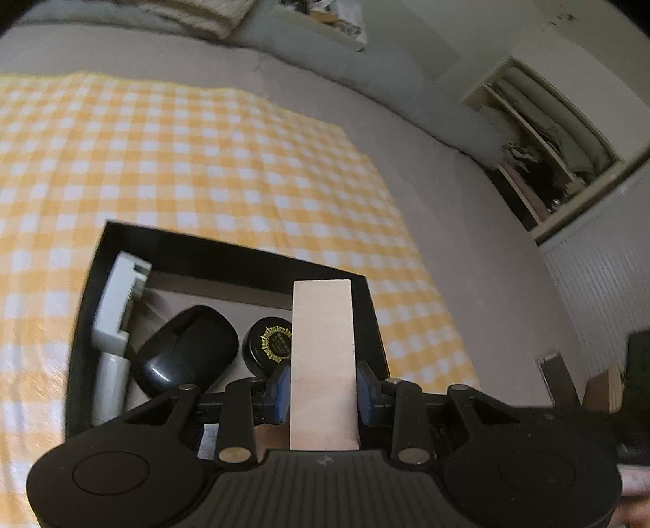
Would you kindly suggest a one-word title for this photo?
Gripping
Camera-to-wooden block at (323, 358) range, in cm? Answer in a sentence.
As far as I can tell, the wooden block at (323, 358) is 14.3 centimetres from the camera.
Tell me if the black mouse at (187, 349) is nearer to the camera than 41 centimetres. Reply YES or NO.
YES
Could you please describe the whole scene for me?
A black gripper holds a pale, flat-sided block above an open black box containing a few small dark and white items. The box sits on a checked cloth spread over a plain grey surface. In the background there are shelves holding folded fabric and other items.
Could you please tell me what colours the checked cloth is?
The checked cloth is yellow and white.
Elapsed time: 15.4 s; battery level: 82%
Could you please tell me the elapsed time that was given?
15.4 s
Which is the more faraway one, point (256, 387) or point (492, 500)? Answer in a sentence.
Between point (256, 387) and point (492, 500), the one lying at greater depth is point (256, 387).
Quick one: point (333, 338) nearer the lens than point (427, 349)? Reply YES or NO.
YES
